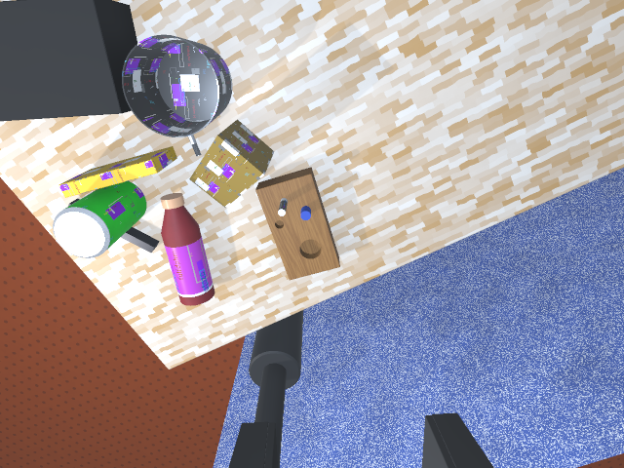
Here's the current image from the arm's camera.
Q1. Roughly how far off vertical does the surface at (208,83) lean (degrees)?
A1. 90°.

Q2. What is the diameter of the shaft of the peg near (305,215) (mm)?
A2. 14 mm.

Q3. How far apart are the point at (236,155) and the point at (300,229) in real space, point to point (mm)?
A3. 159 mm.

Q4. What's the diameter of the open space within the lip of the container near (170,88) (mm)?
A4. 101 mm.

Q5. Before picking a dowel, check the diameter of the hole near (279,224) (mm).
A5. 12 mm.

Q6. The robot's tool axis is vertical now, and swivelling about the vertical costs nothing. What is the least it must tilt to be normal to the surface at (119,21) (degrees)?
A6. 90°.

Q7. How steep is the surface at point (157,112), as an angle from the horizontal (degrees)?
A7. 88°.

